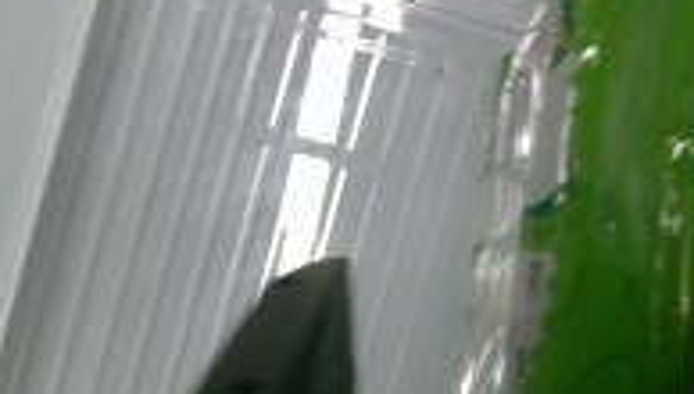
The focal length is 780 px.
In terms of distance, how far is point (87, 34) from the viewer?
0.757 feet

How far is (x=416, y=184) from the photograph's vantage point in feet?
0.723

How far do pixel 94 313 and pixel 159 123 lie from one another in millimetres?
56

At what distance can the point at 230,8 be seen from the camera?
0.746 ft

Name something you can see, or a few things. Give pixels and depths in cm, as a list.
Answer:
- green packet [620,377]: 8.1 cm
- ribbed tray [144,198]: 22.6 cm

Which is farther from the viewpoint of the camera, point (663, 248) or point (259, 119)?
point (259, 119)

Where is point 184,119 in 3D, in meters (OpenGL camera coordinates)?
(-0.044, 0.021, -0.227)

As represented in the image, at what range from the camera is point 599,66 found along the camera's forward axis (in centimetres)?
8.3

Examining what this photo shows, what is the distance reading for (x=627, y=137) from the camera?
0.272ft

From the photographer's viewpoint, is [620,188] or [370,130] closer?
[620,188]

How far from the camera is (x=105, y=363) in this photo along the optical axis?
0.736 feet

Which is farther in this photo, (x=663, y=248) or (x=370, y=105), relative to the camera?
(x=370, y=105)

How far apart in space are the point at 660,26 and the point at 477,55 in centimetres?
13.8

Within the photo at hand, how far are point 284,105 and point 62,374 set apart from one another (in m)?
0.097

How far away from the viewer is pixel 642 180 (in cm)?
8.3

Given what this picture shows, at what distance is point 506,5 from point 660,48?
0.142 m

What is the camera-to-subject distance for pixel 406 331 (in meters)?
0.218

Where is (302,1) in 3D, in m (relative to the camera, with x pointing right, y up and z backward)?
(-0.011, 0.054, -0.226)
